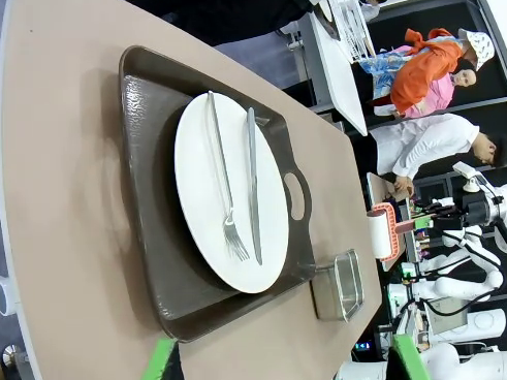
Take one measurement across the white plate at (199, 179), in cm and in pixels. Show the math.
Physical size ≈ 25.2 cm
Opposite edges: (199, 96), (264, 291)
Size in the image = √((264 - 199)² + (291 - 96)²) = 206 px
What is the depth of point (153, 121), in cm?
35.9
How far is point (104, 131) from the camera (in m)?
0.303
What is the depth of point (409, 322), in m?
2.540
